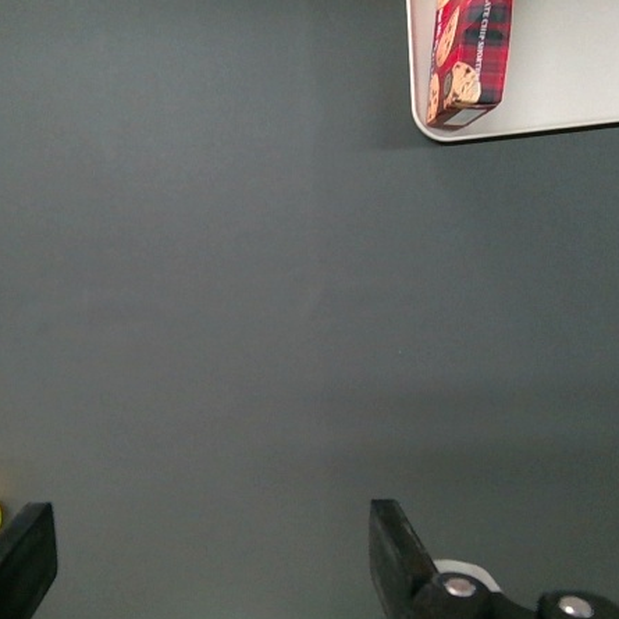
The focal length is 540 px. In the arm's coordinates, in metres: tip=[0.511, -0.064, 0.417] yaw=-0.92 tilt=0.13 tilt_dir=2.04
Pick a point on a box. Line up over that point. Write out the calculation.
Box: at (470, 50)
Where the gripper would land: (283, 323)
Error right in the picture ≈ 0.158 m
Error up in the picture ≈ 0.234 m
Picture right, in the arm's axes = (cos(yaw), sin(yaw)) = (cos(-0.92), sin(-0.92)) = (0.606, -0.796)
Picture up, in the arm's axes = (-sin(yaw), cos(yaw)) = (0.796, 0.606)
Move = error right × picture right + error up × picture up = 0.158 × (0.606, -0.796) + 0.234 × (0.796, 0.606) = (0.282, 0.016) m
Target = tip + move = (0.511, -0.064) + (0.282, 0.016) = (0.793, -0.048) m
Distance to move = √(0.282² + 0.016²) = 0.282 m
Lined up to begin with (within 0.02 m)? 0.282 ≥ 0.02, so no
